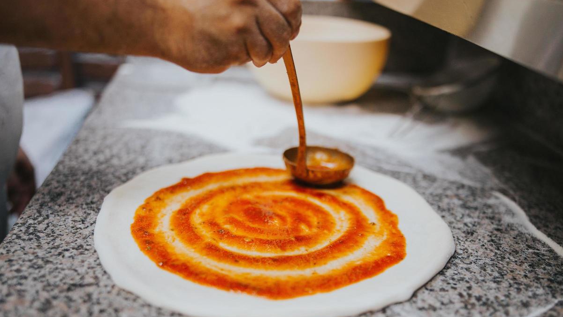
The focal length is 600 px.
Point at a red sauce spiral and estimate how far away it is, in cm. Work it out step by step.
Position in the image: (267, 232)
Opposite edges: (131, 226), (404, 243)
Span in the image = sqrt((404 - 131)^2 + (243 - 226)^2) = 274 px
Actual span: about 25.2 cm
Depth = focal length * actual span / span in the image = 600 * 25.2 / 274 = 55.2 cm
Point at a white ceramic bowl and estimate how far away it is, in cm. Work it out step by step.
Position in the image: (329, 60)
Opposite edges: (260, 84), (388, 40)
Span in the image = sqrt((388 - 260)^2 + (84 - 40)^2) = 135 px
Actual span: about 19.4 cm
Depth = focal length * actual span / span in the image = 600 * 19.4 / 135 = 86.2 cm
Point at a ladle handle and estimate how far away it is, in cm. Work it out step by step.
Position in the image: (298, 112)
Opposite edges: (290, 45), (304, 175)
Span in the image = sqrt((304 - 290)^2 + (175 - 45)^2) = 131 px
Actual span: about 13.6 cm
Depth = focal length * actual span / span in the image = 600 * 13.6 / 131 = 62.3 cm
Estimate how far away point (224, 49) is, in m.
0.514
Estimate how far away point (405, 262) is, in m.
0.522
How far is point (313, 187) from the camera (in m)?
0.656
